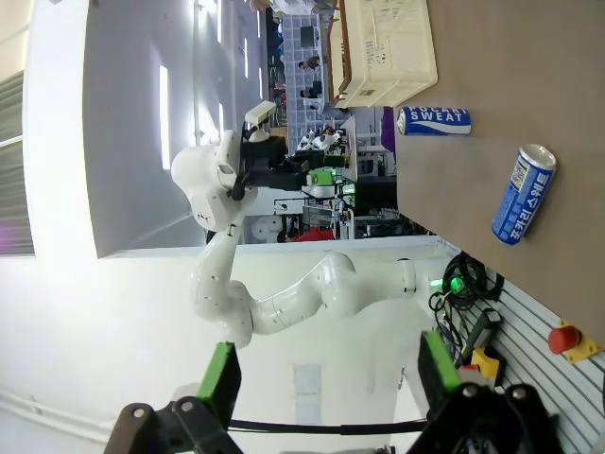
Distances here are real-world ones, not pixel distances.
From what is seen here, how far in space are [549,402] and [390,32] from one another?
0.81 meters

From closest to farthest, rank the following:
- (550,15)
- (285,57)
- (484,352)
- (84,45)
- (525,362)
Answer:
(550,15)
(525,362)
(484,352)
(84,45)
(285,57)

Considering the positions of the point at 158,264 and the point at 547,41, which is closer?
the point at 547,41

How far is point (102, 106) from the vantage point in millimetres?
1906

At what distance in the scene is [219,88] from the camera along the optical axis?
4187 millimetres

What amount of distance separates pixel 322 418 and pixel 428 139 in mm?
1918

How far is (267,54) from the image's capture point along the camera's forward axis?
5.34 m

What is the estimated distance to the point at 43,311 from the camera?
1.91 meters

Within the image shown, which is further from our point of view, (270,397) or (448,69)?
(270,397)

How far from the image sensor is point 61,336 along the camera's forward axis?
1.94 m

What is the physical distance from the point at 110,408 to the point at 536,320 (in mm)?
2649

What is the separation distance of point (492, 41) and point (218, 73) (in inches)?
175.26

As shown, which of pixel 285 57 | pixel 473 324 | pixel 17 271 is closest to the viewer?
pixel 473 324

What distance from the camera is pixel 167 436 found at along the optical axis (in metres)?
0.09

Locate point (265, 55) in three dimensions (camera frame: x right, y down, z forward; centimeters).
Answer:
(-66.9, -314.0, 534.4)

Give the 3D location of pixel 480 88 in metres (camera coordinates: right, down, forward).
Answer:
(0.300, -0.249, 0.486)

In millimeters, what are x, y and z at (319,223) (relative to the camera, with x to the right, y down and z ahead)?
(215, -159, 4465)

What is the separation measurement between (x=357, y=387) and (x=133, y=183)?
214.3cm

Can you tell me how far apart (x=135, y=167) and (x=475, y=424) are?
272.0 cm

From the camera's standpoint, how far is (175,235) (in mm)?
3009

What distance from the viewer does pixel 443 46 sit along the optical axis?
593 millimetres

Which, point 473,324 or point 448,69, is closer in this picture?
point 448,69

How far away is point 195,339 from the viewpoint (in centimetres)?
189.1
